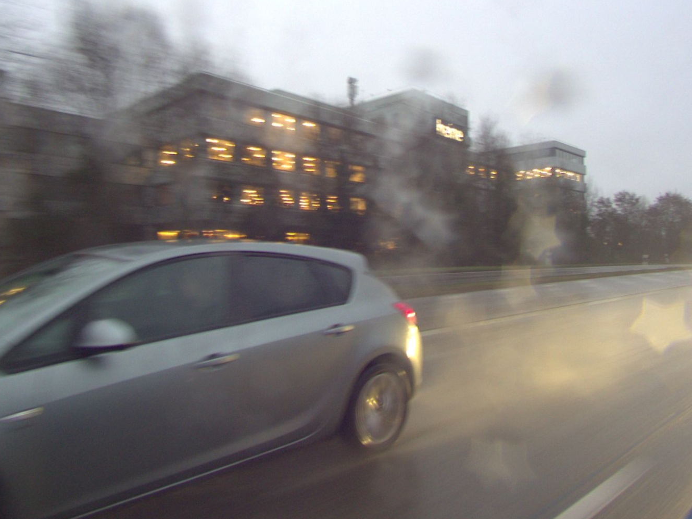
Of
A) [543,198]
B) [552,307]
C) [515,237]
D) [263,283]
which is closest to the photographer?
[263,283]

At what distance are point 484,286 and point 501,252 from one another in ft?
96.4

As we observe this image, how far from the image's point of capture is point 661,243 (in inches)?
3208

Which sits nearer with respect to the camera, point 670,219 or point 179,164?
point 179,164

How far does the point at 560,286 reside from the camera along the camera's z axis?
16.9 metres

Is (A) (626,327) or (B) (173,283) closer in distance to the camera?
(B) (173,283)

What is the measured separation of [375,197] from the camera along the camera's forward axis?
35935mm

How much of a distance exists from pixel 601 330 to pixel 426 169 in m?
28.7

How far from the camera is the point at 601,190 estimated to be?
7081cm

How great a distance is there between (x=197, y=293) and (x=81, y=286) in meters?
0.90

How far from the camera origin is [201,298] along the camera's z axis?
4173 mm

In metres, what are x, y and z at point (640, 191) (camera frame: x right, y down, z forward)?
(44.23, -9.96, 80.86)

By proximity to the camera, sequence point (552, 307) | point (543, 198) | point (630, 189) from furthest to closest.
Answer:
point (630, 189)
point (543, 198)
point (552, 307)

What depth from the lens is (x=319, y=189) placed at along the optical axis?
30.0 meters

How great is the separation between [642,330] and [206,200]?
17.5 m

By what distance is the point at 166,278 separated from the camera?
96.8 inches

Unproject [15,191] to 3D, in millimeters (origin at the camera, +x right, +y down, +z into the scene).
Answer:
(-13213, -2594, 19692)

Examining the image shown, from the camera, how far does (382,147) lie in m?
35.6

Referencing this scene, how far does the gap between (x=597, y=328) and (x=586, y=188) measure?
5513 cm

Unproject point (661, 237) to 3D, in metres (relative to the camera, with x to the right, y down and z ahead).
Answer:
(46.94, -3.27, 80.71)

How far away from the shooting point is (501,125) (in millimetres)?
50479

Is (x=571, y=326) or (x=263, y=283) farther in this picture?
(x=571, y=326)

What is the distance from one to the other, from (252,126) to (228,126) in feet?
5.50
